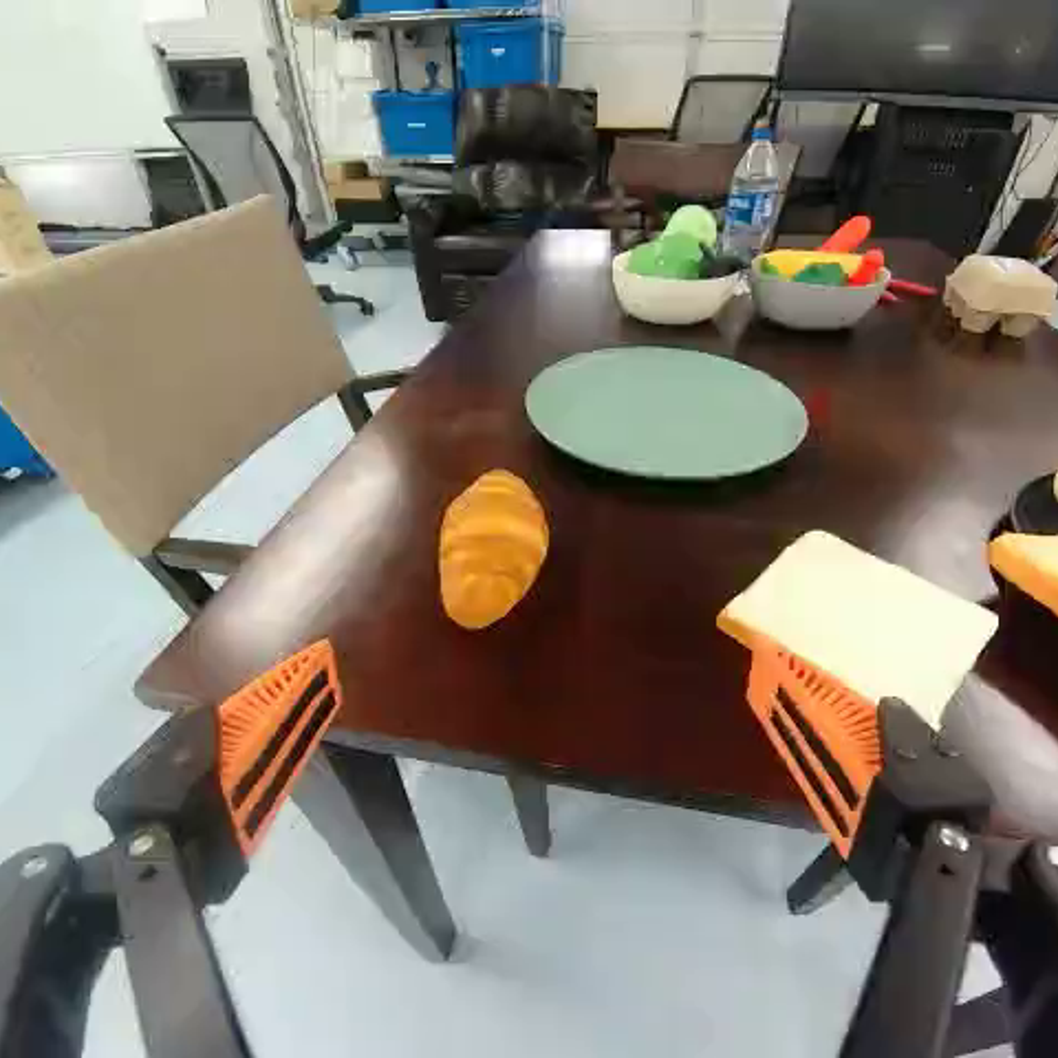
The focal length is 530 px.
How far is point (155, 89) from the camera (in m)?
3.356
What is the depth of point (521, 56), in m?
2.509
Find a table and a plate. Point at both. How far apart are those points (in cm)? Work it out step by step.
Table: pixel (633, 596), depth ≈ 32.4 cm
Plate: pixel (668, 413), depth ≈ 49.0 cm
Difference in the image plane ≈ 16.9 cm
Depth difference = 49.0 - 32.4 = 16.6 cm
Distance = sqrt(difference in the image plane^2 + depth difference^2) = sqrt(16.9^2 + 16.6^2) = 23.7 cm
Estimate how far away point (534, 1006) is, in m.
0.728
